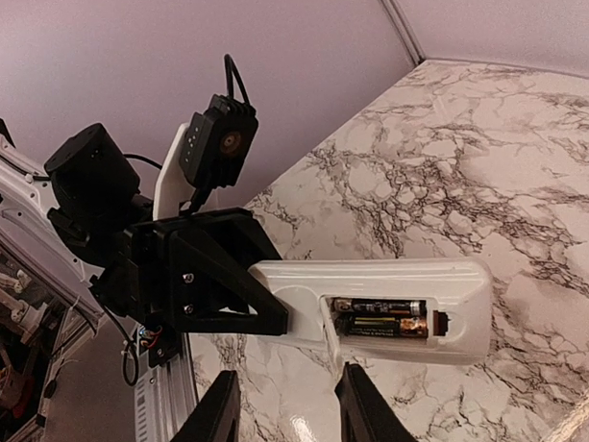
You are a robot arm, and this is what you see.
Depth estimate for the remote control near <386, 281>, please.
about 13.5 centimeters

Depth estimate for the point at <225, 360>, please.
about 38.7 centimeters

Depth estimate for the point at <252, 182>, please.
about 70.9 centimeters

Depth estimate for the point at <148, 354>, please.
about 47.2 centimeters

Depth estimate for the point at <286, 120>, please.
about 68.3 centimeters

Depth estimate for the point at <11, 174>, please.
about 27.5 centimeters

